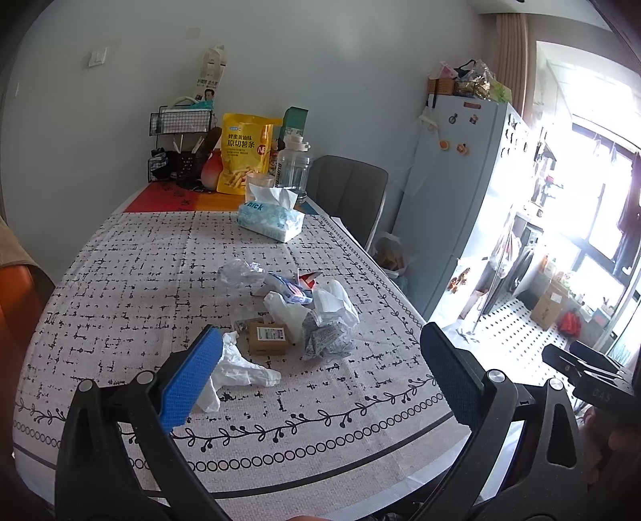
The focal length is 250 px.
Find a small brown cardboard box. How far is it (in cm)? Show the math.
Pixel: (268, 339)
Endpoints: (248, 338), (289, 338)
Size in the image = 289 − 248 = 41 px
True size ≈ 4.8 cm
Depth = focal length × true size / size in the image = 250 × 4.8 / 41 = 29.3 cm
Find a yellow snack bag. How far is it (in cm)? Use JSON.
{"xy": [245, 140], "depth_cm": 74.2}
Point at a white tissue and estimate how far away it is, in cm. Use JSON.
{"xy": [232, 370], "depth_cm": 21.9}
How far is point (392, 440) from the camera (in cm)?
20.6
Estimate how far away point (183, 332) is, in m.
0.28
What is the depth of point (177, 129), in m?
0.74
